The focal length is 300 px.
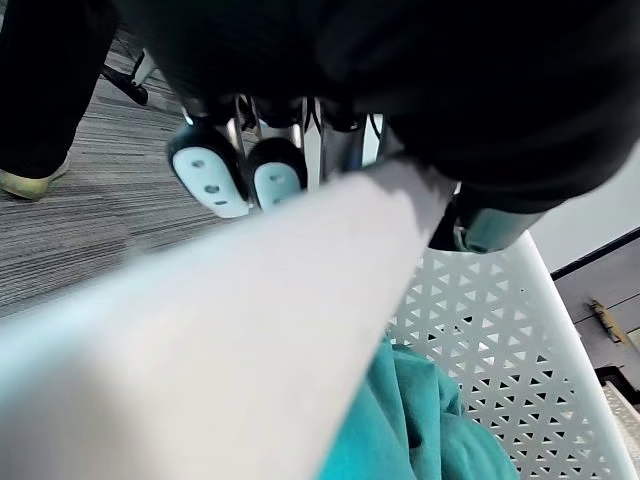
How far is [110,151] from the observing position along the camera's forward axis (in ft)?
2.761

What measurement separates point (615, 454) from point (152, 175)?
3.480ft

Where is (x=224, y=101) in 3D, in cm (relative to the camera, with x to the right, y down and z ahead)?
(-2.3, -3.3, 6.7)

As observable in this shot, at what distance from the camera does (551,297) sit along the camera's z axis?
159 millimetres

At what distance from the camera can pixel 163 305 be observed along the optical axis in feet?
0.139

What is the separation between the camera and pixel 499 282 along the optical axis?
0.167m

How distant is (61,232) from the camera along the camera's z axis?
2.137ft

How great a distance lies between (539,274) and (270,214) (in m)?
0.155

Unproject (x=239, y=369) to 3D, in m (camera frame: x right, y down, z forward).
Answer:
(-0.013, 0.017, 0.044)

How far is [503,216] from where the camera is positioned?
0.230 ft

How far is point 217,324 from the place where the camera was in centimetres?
4.8

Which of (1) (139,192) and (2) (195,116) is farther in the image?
(1) (139,192)

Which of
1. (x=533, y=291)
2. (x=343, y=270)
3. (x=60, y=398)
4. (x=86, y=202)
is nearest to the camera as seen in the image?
(x=60, y=398)

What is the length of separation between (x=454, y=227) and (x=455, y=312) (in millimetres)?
119

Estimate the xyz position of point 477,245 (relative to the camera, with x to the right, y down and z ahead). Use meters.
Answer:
(0.042, -0.001, 0.084)

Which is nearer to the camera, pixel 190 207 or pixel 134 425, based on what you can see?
pixel 134 425

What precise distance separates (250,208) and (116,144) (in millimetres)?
1012

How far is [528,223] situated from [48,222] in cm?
86.0

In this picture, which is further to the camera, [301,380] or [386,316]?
[386,316]

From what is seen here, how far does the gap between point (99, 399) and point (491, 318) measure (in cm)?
18.8

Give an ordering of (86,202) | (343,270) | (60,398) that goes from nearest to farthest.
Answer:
(60,398) < (343,270) < (86,202)

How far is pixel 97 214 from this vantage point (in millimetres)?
727

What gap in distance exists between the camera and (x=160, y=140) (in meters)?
1.003
